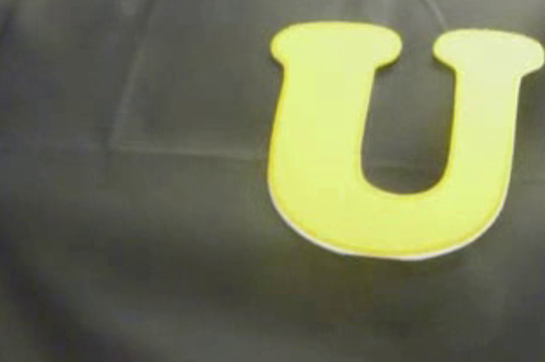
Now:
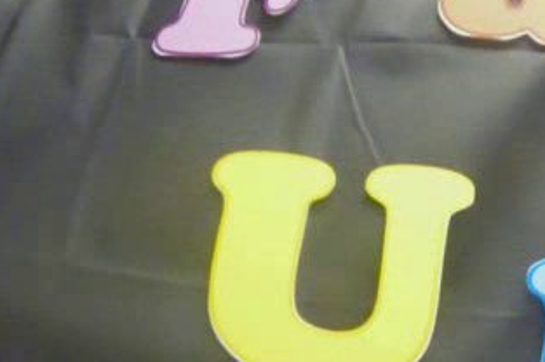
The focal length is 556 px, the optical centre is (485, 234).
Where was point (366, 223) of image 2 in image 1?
[435, 86]
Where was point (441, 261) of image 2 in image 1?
[513, 122]
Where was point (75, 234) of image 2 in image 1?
[119, 124]
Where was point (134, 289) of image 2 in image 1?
[185, 174]
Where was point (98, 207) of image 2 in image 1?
[144, 95]
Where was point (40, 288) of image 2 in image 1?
[82, 184]
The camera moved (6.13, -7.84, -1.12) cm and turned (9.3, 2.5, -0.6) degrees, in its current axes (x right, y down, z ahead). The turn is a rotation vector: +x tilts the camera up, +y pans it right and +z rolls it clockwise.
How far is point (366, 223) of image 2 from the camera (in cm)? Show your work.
Same point in image 1: (435, 86)
Lens distortion: too large to triangulate
Estimated depth ≈ 74.7 cm
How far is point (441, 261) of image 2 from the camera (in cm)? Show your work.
Same point in image 1: (513, 122)
Lens distortion: too large to triangulate
Estimated depth ≈ 73.6 cm
